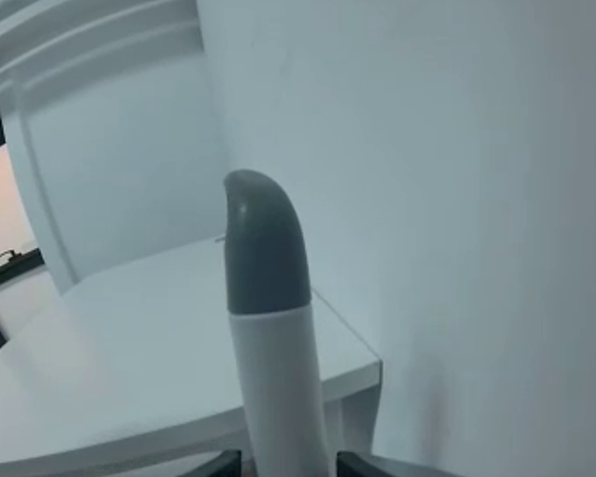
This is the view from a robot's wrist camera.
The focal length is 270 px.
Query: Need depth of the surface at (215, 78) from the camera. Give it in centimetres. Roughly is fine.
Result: Somewhere near 89 cm.
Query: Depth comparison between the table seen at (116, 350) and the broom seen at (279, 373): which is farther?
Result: That would be the table.
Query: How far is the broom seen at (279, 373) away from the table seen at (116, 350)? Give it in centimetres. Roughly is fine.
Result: Around 30 cm, point to point.
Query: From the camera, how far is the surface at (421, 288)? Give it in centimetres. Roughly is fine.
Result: It's 13 cm away.
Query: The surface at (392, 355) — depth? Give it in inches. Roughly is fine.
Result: Somewhere near 6 in.
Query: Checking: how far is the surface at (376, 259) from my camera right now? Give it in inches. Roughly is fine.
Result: Roughly 7 in from the viewpoint.
